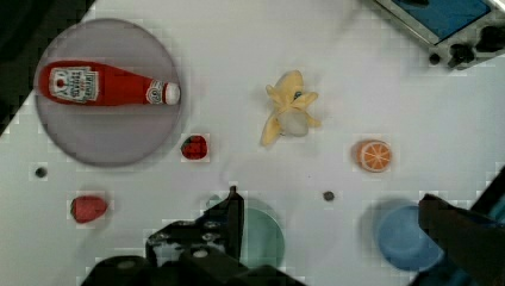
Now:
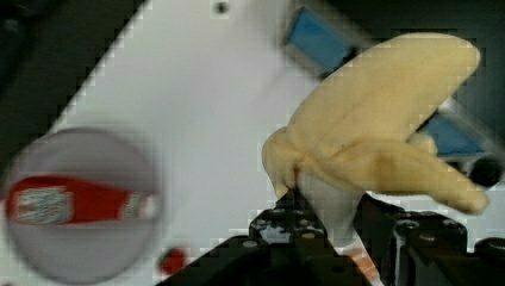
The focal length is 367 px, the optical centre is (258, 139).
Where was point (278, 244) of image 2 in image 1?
on the gripper
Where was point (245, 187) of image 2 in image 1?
out of view
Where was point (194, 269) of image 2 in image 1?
on the gripper
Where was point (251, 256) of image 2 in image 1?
on the gripper
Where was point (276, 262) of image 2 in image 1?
on the gripper
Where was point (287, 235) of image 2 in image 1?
on the gripper
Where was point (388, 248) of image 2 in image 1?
on the gripper
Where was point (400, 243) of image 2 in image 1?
on the gripper
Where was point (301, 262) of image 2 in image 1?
on the gripper
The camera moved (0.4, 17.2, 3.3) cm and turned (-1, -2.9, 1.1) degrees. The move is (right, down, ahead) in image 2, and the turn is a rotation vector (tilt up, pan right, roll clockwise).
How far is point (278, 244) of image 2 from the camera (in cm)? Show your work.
In image 1: it moves with the camera, so can't triangulate
Depth by eye: about 11.3 cm
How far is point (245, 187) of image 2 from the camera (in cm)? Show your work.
In image 1: out of view, so can't triangulate
Depth by eye: about 58.6 cm
